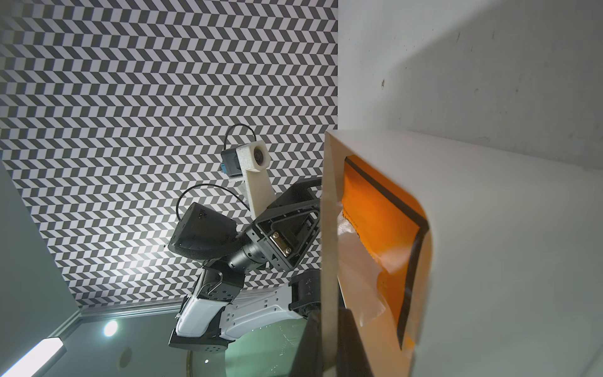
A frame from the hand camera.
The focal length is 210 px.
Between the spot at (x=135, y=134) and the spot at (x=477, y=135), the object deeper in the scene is the spot at (x=135, y=134).
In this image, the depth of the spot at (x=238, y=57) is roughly 52.3 cm.
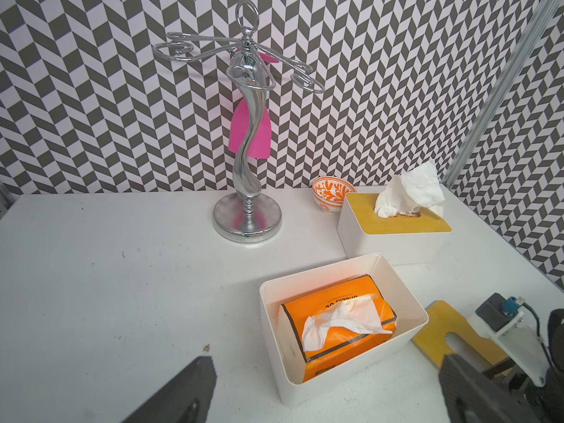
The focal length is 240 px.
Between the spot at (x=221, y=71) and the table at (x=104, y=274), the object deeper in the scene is the spot at (x=221, y=71).
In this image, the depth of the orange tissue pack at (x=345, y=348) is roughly 28.8 cm.
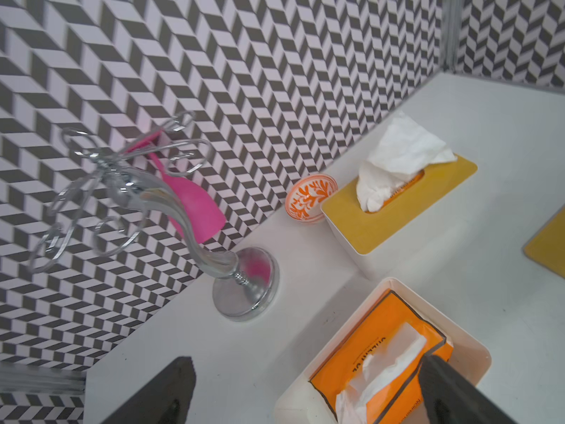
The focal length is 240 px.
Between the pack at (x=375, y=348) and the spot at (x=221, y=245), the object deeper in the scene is the spot at (x=221, y=245).
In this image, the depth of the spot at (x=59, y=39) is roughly 31.5 cm.
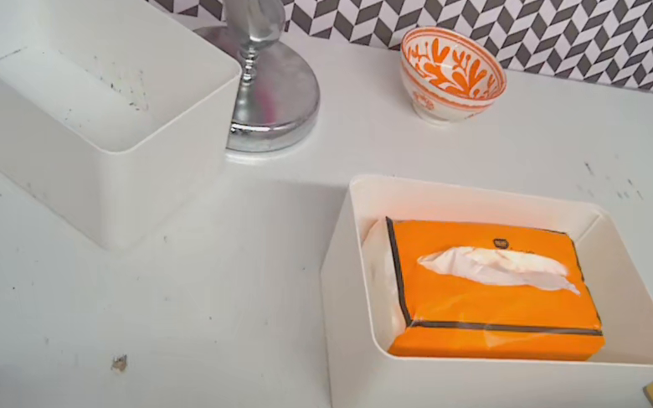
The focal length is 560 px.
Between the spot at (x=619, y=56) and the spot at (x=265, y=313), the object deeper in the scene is the spot at (x=619, y=56).
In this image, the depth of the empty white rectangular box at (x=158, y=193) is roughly 40.6 cm.
